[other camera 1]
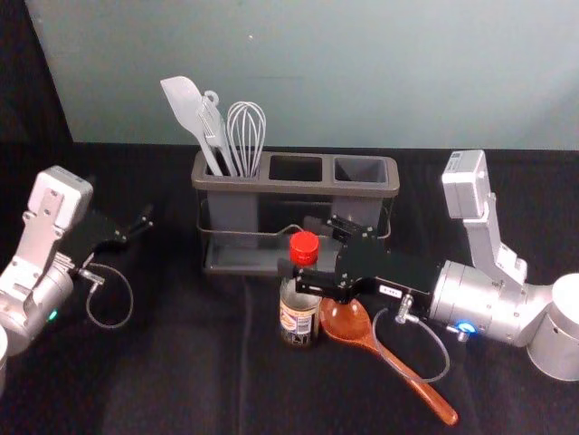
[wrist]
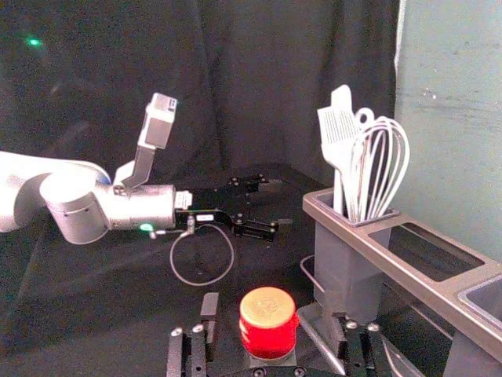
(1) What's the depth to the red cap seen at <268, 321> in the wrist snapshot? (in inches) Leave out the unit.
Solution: 5.9
